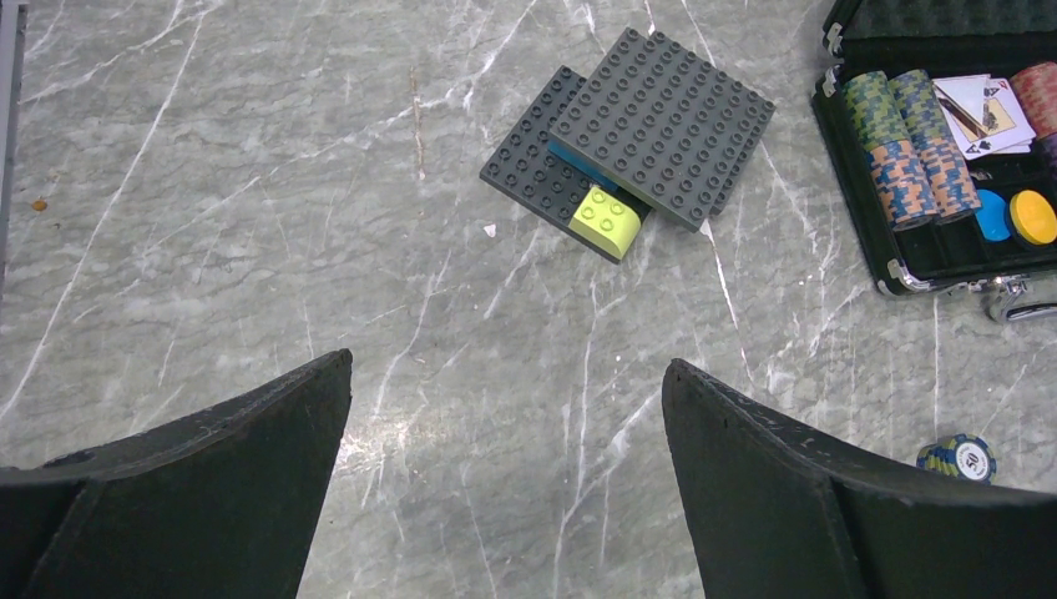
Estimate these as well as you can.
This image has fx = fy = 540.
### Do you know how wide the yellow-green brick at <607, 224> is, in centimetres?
4.6

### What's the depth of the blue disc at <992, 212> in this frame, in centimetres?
47.4

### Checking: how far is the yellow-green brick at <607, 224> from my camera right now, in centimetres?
39.6

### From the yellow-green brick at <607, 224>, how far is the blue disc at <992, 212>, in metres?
0.365

